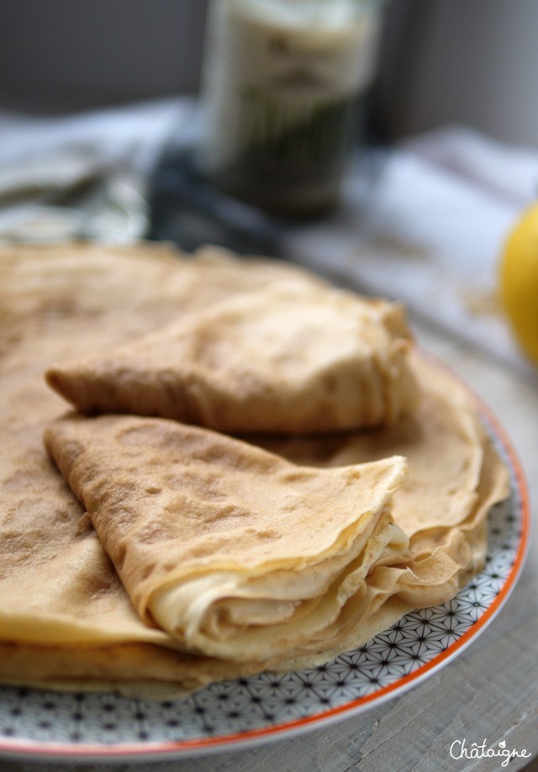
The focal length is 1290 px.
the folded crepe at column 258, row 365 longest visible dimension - 4.9 in.
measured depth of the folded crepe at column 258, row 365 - 17.6 in.
